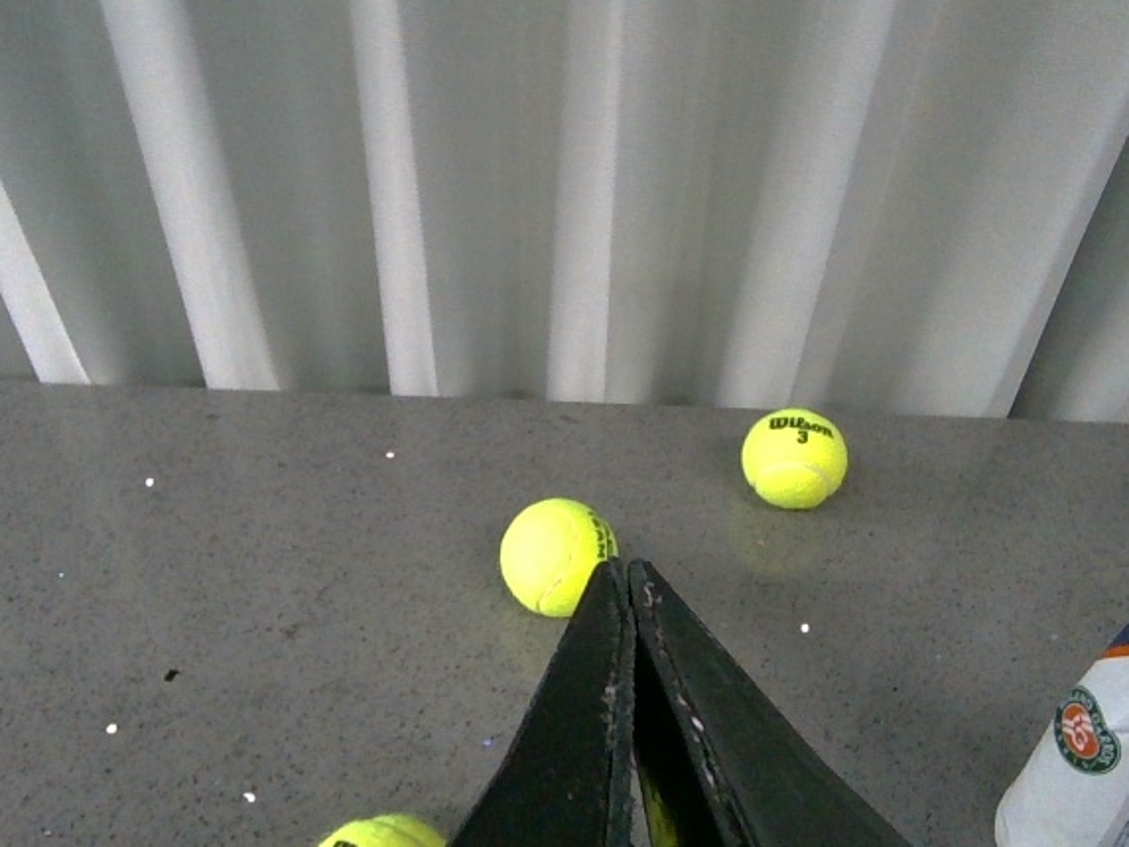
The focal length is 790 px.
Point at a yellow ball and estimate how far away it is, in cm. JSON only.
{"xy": [795, 457], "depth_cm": 51.4}
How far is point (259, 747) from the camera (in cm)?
38.3
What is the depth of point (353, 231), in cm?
58.7
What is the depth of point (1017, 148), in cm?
53.4
